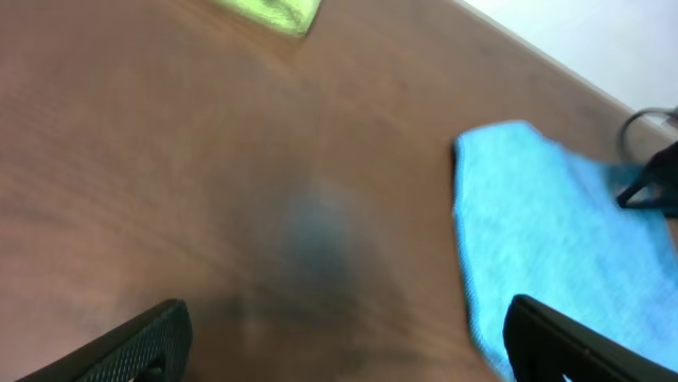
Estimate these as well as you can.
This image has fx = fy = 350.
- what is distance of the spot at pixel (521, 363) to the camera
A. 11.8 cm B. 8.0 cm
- B
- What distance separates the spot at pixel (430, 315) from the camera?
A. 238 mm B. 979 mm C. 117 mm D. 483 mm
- A
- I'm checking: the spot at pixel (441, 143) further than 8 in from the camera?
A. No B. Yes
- B
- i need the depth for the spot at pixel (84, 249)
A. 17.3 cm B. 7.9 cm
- A
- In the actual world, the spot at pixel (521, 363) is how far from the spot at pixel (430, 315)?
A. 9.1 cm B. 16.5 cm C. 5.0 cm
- B
